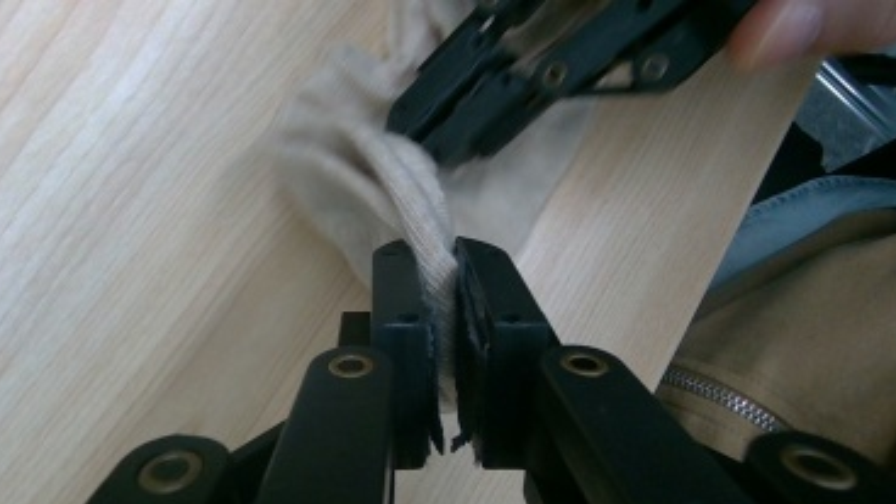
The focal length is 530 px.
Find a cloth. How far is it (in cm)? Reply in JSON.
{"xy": [368, 188], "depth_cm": 12.9}
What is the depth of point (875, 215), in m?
0.279
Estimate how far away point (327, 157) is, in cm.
14.5
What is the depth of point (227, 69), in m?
0.160
